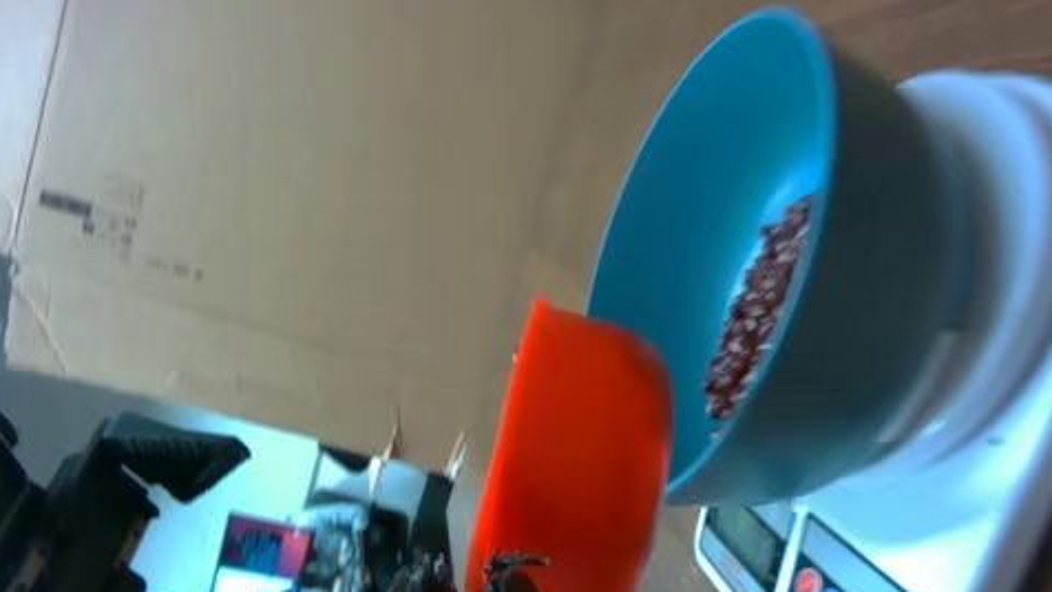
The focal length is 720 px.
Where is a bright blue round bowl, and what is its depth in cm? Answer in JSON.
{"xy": [785, 124], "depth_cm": 27.5}
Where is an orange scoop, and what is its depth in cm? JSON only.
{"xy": [577, 469], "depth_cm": 11.5}
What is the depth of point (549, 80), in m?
0.987
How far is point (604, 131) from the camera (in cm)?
80.3
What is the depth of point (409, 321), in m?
1.073
